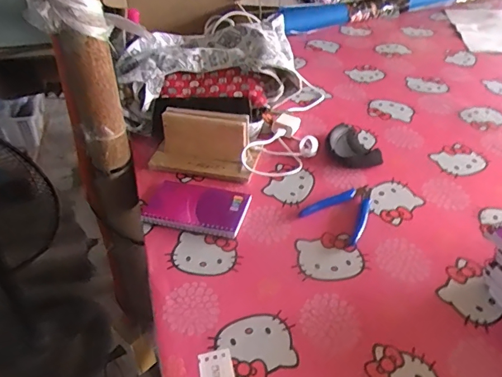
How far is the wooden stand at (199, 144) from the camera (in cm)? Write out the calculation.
Edge pixels: (149, 160), (250, 175)
True size parallel to the image plane: about 15.2 cm
Size in the image = sqrt((250 - 149)^2 + (175 - 160)^2) = 102 px
Focal length: about 440 px
Distance = focal length * true size / size in the image = 440 * 15.2 / 102 = 65.6 cm
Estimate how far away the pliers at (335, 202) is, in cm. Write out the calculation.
Edge pixels: (298, 216), (368, 216)
True size parallel to the image plane: about 9.5 cm
Size in the image = 368 - 298 = 70 px
Distance = focal length * true size / size in the image = 440 * 9.5 / 70 = 59.7 cm
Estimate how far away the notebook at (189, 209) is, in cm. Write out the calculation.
Edge pixels: (144, 199), (245, 217)
True size parallel to the image plane: about 13.8 cm
Size in the image = sqrt((245 - 144)^2 + (217 - 199)^2) = 103 px
Distance = focal length * true size / size in the image = 440 * 13.8 / 103 = 59.0 cm
